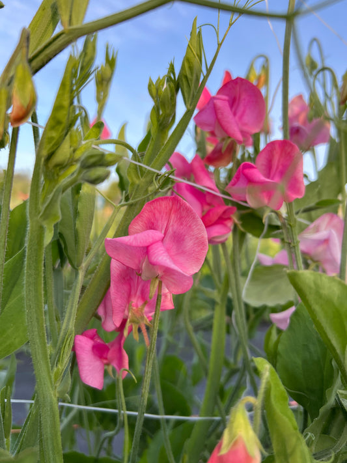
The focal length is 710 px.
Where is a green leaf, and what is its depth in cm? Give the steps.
Location: (305, 362)
Edges: (297, 307), (312, 418)
Apparent span = sqrt((312 - 297)**2 + (418 - 307)**2) = 112 px
Actual span ~ 5.6 cm
Distance from the camera = focal length * actual span / apparent span = 710 * 5.6 / 112 = 35.5 cm
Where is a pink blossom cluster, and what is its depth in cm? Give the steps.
Location: (136, 277)
Edges: (84, 381), (187, 204)
Apparent span = sqrt((187 - 84)**2 + (381 - 204)**2) = 205 px
Actual span ~ 8.8 cm
Distance from the camera = focal length * actual span / apparent span = 710 * 8.8 / 205 = 30.5 cm
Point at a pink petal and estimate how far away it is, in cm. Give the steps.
Location: (175, 231)
Edges: (148, 202), (203, 262)
Apparent span = sqrt((203 - 148)**2 + (262 - 202)**2) = 81 px
Actual span ~ 3.4 cm
Distance from the camera = focal length * actual span / apparent span = 710 * 3.4 / 81 = 29.8 cm
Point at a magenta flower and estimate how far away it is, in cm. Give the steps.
Location: (163, 243)
Edges: (106, 247), (206, 240)
Apparent span = sqrt((206 - 106)**2 + (247 - 240)**2) = 100 px
Actual span ~ 4.3 cm
Distance from the camera = focal length * actual span / apparent span = 710 * 4.3 / 100 = 30.5 cm
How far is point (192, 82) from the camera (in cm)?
32.6
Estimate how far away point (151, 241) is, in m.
0.29
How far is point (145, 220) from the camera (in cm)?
30.2
